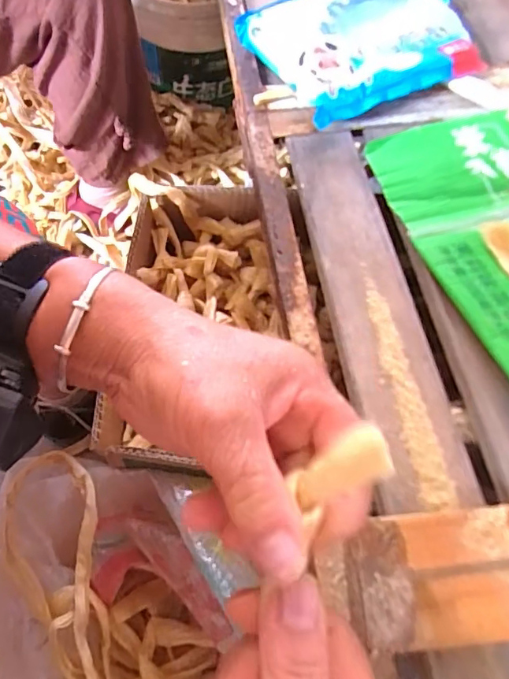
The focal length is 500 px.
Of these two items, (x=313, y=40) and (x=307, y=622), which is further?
(x=313, y=40)

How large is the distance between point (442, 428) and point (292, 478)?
0.582ft

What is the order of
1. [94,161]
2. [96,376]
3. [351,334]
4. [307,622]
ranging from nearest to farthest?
[307,622] < [96,376] < [351,334] < [94,161]

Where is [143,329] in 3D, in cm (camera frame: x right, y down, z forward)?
(-4.9, -0.5, 20.8)

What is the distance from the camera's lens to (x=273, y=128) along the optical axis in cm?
44.6

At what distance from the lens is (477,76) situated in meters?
0.478

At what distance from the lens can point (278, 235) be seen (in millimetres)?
402

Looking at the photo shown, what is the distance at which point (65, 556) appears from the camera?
1.600 ft

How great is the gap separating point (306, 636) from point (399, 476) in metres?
0.161

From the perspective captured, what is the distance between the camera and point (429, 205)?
1.327ft

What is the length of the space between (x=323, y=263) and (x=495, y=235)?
0.404 feet

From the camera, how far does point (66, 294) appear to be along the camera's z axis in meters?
0.214

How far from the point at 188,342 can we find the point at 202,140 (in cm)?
65.7

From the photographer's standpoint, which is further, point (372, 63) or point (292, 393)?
point (372, 63)

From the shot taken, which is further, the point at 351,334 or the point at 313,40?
the point at 313,40

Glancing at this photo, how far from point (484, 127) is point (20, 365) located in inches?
16.33

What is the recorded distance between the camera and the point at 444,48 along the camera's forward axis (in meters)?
0.456

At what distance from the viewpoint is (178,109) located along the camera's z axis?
77.9cm

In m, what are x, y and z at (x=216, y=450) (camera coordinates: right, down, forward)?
(-0.015, 0.039, 0.184)

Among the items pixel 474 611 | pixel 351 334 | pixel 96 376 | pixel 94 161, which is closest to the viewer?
pixel 96 376

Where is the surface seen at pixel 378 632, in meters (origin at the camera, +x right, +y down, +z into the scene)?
(0.055, 0.135, 0.257)

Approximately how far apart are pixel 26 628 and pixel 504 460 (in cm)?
42.8

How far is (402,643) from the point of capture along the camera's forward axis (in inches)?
10.14
